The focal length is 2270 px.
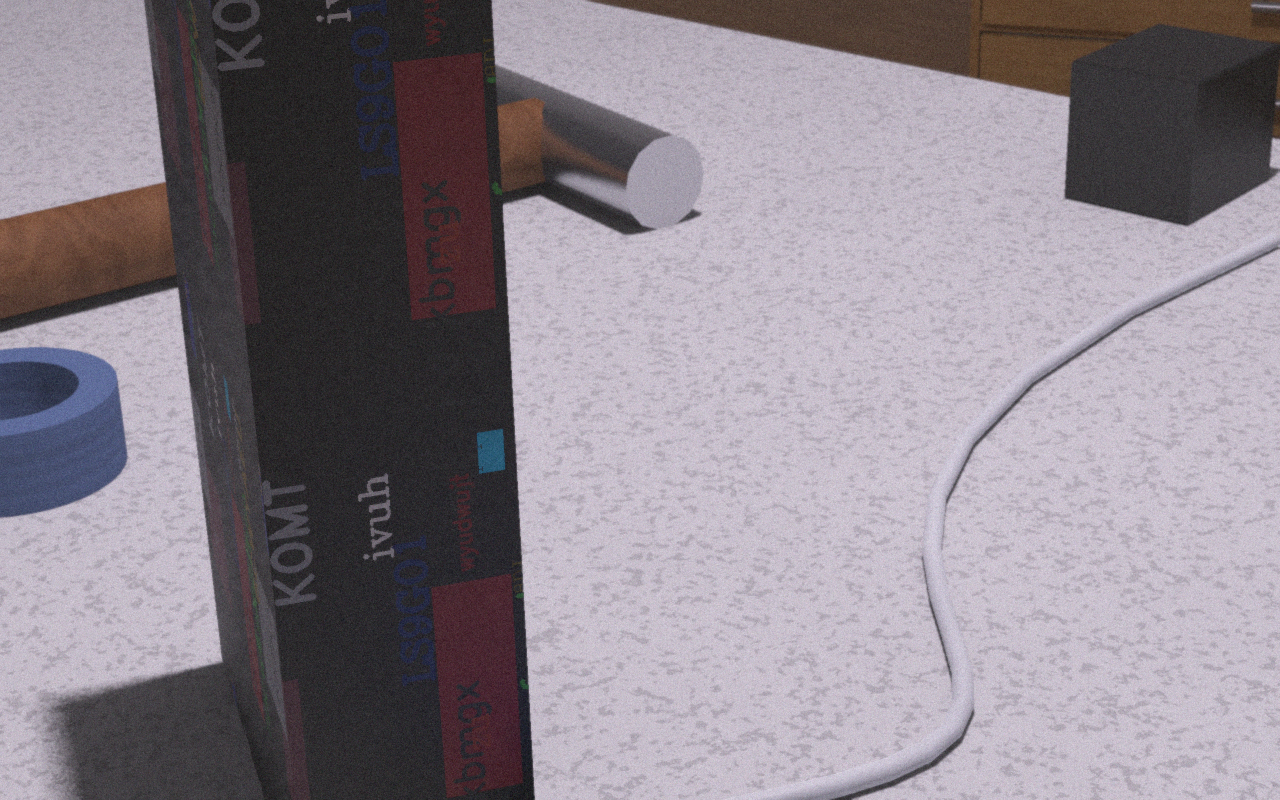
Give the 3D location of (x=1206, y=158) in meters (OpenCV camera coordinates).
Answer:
(0.156, -0.067, 0.626)

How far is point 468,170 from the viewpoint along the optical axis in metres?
0.30

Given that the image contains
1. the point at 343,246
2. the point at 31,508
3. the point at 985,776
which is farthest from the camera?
the point at 31,508

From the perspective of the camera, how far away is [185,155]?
0.35 metres

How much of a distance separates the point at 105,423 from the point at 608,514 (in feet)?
0.37

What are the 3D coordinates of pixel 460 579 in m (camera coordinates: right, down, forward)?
(-0.026, 0.026, 0.330)

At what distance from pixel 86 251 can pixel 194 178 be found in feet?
0.84

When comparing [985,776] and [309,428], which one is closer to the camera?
[309,428]

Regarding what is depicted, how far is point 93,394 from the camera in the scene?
1.629 feet

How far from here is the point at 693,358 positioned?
55.4cm

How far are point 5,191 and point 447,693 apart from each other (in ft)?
1.30

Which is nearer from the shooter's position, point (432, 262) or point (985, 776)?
point (432, 262)

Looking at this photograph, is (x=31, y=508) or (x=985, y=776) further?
(x=31, y=508)

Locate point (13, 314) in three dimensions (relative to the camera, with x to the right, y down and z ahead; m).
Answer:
(-0.161, -0.022, 0.583)

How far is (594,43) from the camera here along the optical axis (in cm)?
81.5

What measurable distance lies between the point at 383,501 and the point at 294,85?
6.2 cm

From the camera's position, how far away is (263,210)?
0.30 m

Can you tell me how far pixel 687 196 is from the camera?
640 mm

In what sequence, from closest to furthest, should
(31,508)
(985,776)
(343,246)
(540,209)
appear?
(343,246) < (985,776) < (31,508) < (540,209)

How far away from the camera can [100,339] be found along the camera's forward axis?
22.63 inches

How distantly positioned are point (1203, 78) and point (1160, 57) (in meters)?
0.02

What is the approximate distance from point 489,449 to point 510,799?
0.06 metres

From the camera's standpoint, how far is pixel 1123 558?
0.46 m
